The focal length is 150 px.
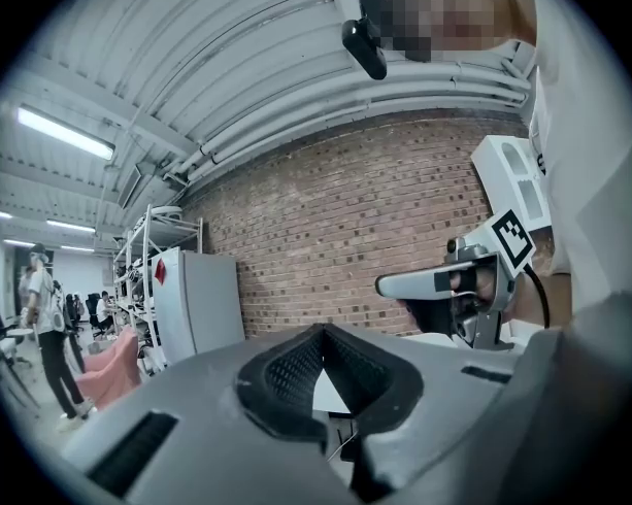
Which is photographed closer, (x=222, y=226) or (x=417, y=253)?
(x=417, y=253)

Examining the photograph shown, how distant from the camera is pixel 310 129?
124.4 centimetres

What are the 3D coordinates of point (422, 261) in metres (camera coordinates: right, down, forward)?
(0.715, 0.063, 0.929)

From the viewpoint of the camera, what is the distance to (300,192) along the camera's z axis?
4.051 feet

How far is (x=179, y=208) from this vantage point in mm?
1292

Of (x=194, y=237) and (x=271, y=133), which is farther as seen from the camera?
(x=194, y=237)

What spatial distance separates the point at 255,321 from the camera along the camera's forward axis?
1.29 meters

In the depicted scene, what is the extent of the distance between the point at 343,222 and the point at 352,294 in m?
0.52

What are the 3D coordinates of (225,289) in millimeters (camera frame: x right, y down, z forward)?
(-731, 299, 1145)

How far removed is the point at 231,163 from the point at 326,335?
2.07 metres

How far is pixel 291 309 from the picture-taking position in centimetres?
119.4

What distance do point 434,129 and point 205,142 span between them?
2.10 m

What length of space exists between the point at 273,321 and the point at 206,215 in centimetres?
142.1

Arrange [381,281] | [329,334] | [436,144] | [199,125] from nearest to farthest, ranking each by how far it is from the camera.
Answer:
[329,334] < [381,281] < [436,144] < [199,125]

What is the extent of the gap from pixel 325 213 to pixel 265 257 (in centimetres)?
61.8

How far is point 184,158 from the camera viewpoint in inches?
50.37

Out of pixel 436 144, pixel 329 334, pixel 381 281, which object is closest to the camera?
pixel 329 334

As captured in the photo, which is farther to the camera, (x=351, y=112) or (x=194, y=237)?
(x=194, y=237)

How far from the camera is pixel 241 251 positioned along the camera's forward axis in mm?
1383

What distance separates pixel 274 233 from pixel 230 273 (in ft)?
1.69

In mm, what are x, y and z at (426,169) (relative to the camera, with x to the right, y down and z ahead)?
(833, -625, 938)

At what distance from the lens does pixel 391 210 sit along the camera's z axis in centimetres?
101.1

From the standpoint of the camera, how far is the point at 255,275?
1317 millimetres
